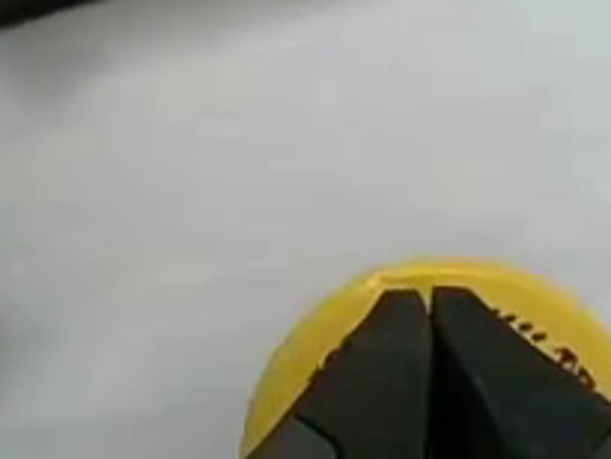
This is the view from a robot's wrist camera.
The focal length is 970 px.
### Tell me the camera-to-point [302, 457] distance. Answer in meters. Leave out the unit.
0.068

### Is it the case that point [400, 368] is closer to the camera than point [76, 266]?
yes

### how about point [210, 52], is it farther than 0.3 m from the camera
no

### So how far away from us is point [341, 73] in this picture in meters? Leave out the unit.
0.231

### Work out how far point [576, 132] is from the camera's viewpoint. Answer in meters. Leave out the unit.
0.222

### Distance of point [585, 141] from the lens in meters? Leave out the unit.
0.221

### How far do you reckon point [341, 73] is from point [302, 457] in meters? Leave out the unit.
0.171

